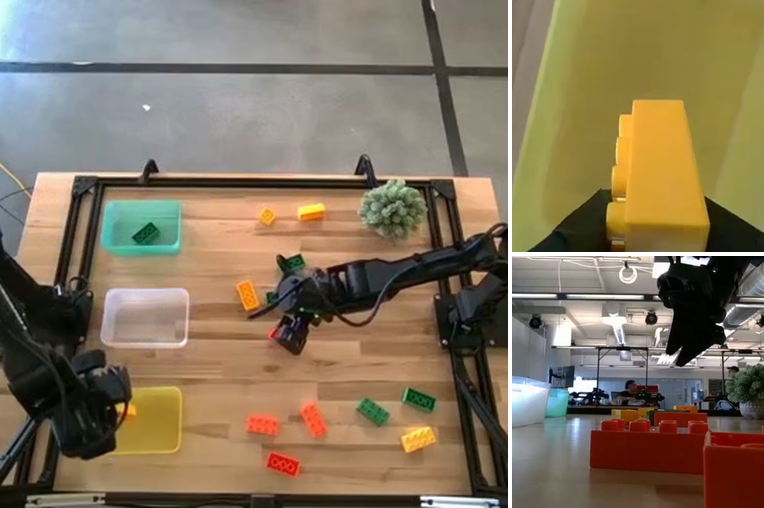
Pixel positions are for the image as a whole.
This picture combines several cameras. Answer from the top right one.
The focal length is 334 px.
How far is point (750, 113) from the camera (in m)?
0.216
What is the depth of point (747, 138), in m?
0.218
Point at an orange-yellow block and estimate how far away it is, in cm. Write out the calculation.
Position in the image: (660, 187)
Edge pixels: (609, 203), (705, 203)
Size in pixels = 705 - 609 = 96 px
Real size ≈ 2.5 cm
Distance = focal length × real size / size in pixels = 334 × 2.5 / 96 = 8.7 cm
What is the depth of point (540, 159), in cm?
20.6
